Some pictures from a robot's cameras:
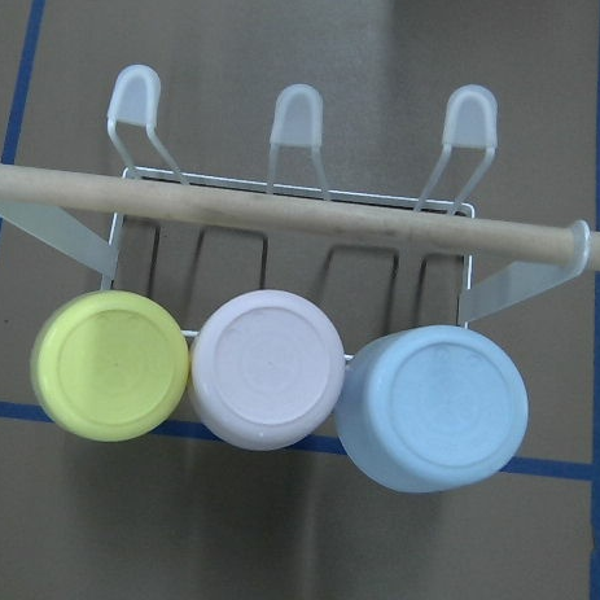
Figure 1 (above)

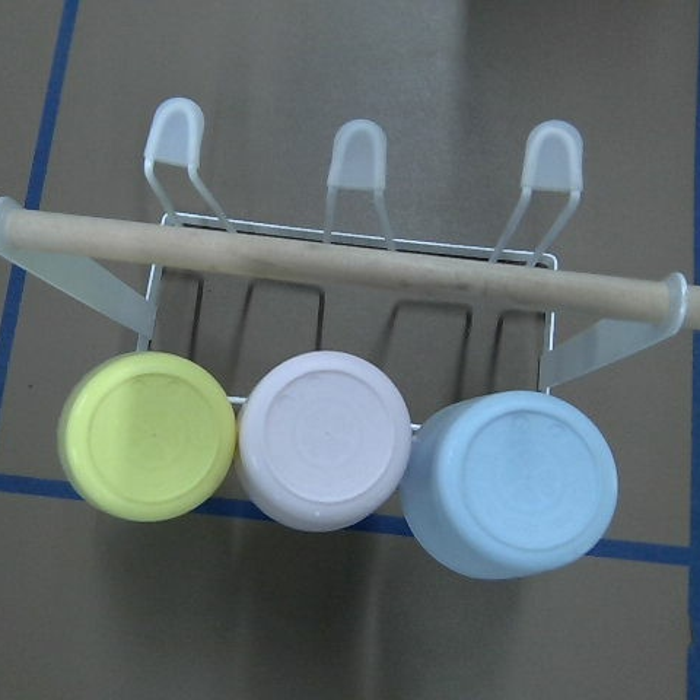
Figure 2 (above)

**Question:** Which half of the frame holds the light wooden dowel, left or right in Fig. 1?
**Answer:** left

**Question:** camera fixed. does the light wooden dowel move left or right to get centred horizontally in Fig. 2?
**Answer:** right

